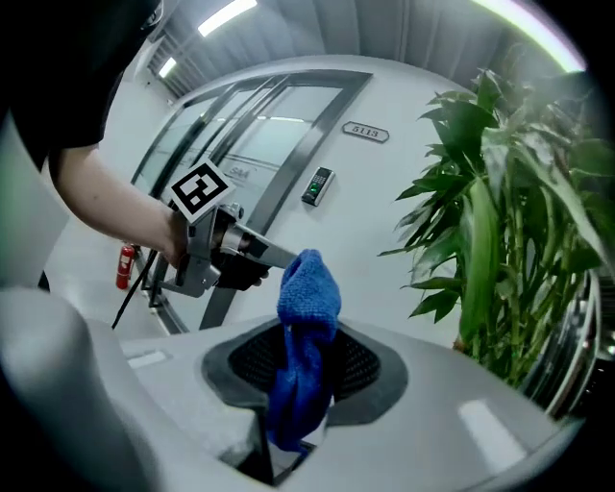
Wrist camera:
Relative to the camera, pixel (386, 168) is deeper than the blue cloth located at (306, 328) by 20.2 inches.
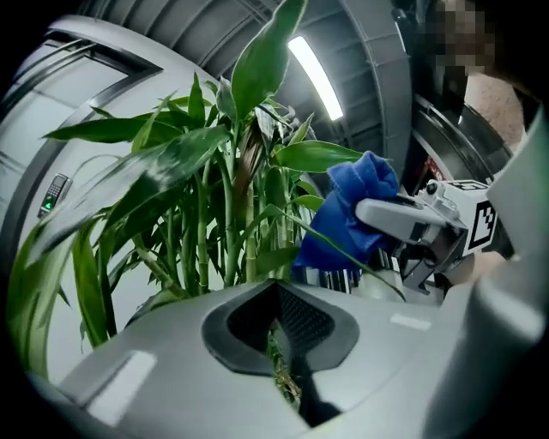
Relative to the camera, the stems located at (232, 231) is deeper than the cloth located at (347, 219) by 1.9 inches.
